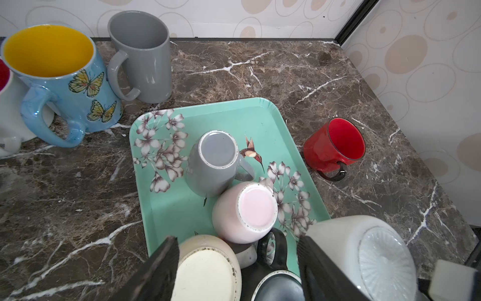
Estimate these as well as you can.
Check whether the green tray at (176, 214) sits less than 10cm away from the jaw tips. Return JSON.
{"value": false}
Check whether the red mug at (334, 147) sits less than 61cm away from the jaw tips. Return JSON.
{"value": true}
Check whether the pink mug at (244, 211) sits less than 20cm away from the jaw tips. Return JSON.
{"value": true}
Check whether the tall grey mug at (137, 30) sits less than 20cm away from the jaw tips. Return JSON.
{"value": false}
